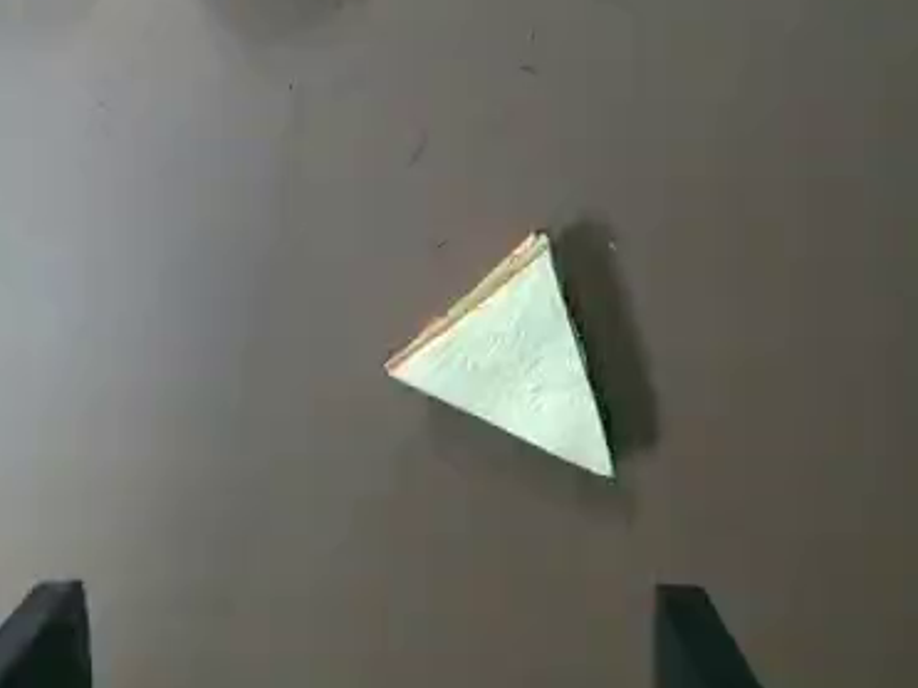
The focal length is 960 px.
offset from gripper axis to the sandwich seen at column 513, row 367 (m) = 0.054 to the right / 0.051 down
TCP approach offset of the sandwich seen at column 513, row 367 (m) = 0.389
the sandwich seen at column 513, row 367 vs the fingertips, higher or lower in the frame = higher
